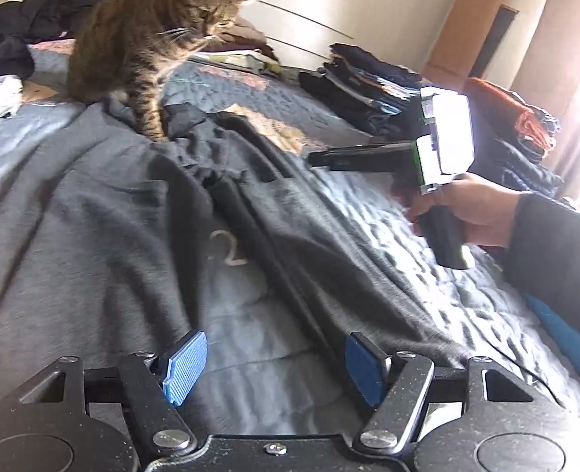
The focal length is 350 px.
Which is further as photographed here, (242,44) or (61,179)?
(242,44)

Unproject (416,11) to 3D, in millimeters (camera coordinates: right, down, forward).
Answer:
(750, -1322, 1676)

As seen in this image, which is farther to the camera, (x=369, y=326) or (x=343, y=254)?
(x=343, y=254)

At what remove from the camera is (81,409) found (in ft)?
0.20

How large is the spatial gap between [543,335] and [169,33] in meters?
0.72

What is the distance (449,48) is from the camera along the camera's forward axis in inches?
66.27

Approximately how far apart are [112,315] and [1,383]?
90 mm

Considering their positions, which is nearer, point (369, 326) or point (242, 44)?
point (369, 326)

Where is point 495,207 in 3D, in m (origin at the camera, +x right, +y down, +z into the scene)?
(0.182, -0.026, 0.274)

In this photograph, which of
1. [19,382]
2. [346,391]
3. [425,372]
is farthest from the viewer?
[346,391]

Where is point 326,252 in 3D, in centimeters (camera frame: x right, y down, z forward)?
(3.7, 1.7, 35.4)

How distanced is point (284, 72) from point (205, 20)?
0.98m

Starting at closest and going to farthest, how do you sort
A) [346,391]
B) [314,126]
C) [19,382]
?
[19,382], [346,391], [314,126]

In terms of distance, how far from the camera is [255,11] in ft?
4.53

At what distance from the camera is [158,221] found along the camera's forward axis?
299mm

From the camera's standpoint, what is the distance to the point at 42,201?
258mm

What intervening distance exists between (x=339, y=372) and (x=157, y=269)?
15.5 cm

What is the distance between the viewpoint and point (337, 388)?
242 mm

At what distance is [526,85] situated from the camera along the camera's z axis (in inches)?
52.13

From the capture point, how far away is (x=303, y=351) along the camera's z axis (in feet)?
0.86

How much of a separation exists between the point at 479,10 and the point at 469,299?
6.283 ft

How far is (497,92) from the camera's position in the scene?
635 millimetres

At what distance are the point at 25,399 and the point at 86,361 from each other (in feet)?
0.44
